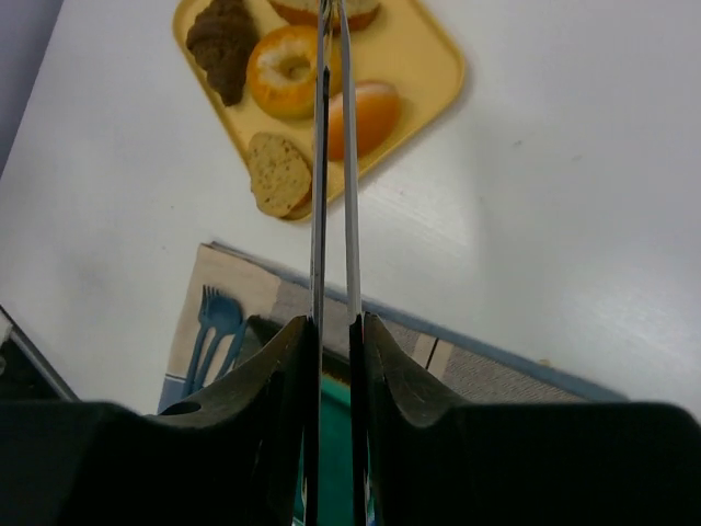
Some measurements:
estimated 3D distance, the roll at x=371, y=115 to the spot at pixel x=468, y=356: 20.6 centimetres
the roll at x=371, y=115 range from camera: 34.7 centimetres
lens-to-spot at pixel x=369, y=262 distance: 38.4 centimetres
